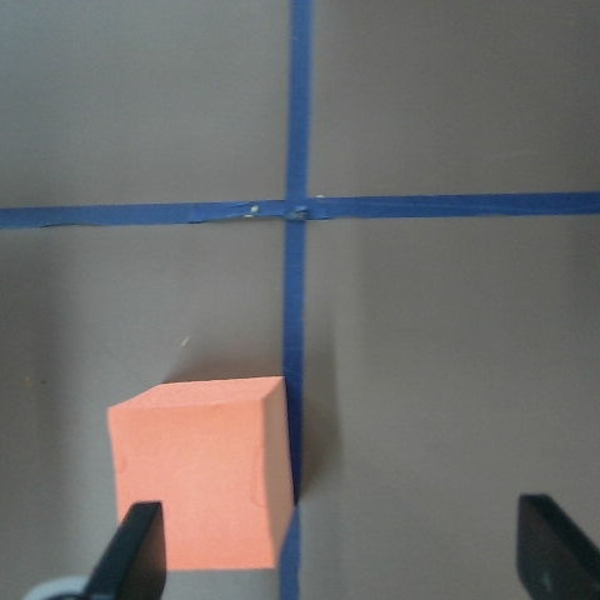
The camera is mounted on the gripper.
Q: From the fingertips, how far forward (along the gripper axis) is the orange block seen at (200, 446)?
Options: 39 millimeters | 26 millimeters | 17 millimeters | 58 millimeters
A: 58 millimeters
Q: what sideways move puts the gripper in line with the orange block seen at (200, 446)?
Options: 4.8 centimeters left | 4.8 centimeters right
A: 4.8 centimeters left
